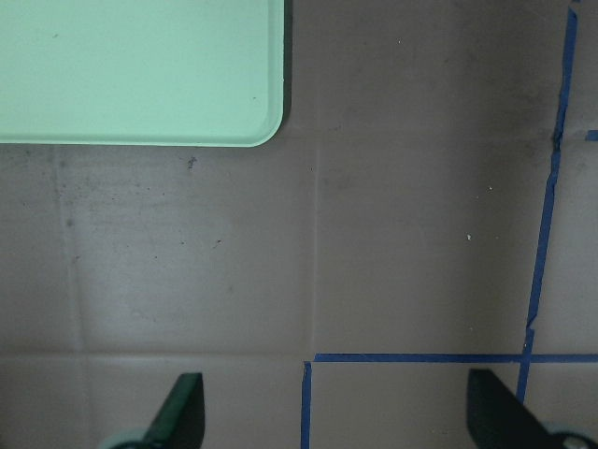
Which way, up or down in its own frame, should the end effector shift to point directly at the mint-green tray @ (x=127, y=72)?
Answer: up
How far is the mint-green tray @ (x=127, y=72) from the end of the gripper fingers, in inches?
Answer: approx 13.8 in
